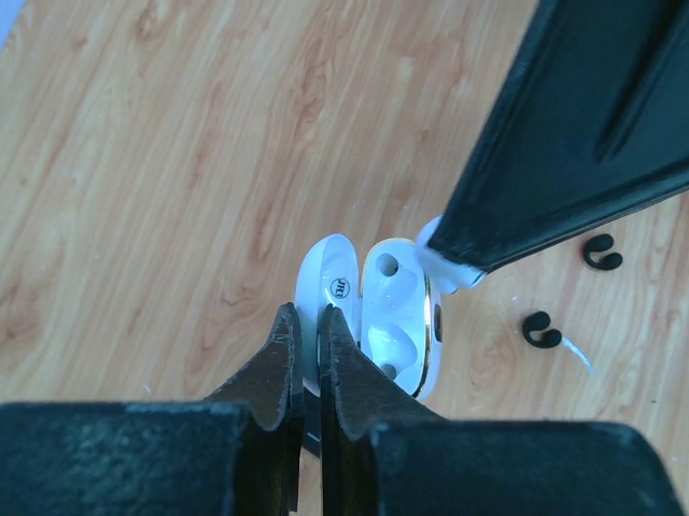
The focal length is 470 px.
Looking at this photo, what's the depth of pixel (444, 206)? 37.1 centimetres.
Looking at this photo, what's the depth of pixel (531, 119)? 9.7 centimetres.
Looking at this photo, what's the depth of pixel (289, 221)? 38.3 centimetres.
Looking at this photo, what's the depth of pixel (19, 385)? 37.6 centimetres.
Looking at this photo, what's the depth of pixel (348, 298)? 14.7 centimetres.
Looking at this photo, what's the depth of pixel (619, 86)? 9.3 centimetres.
